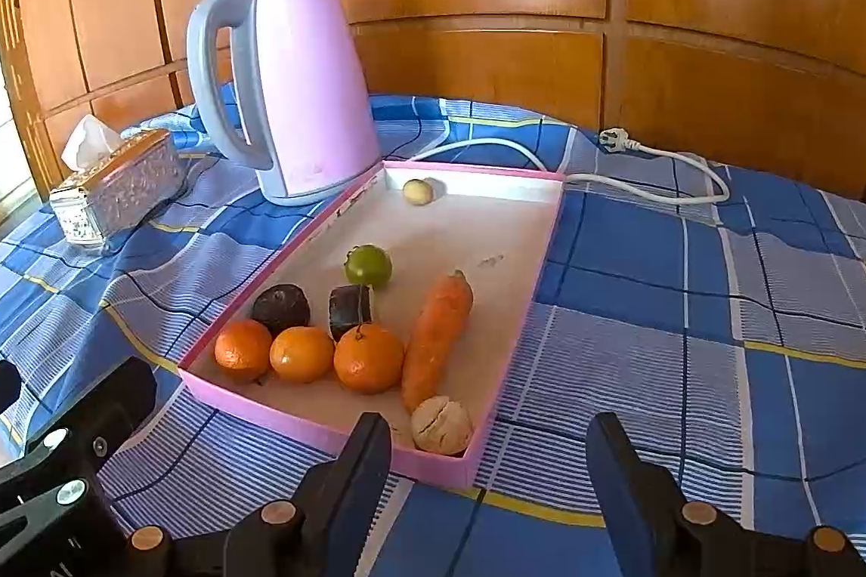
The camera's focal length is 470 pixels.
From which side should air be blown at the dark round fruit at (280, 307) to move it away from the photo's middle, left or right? Right.
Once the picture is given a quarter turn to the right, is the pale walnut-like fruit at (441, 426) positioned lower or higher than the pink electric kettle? Lower.
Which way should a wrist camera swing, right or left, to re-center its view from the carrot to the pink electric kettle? Left.
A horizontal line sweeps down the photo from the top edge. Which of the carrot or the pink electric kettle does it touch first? The pink electric kettle.
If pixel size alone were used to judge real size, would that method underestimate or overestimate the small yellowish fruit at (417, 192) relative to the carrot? Underestimate.
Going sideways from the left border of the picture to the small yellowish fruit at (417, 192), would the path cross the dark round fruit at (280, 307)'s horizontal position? Yes.
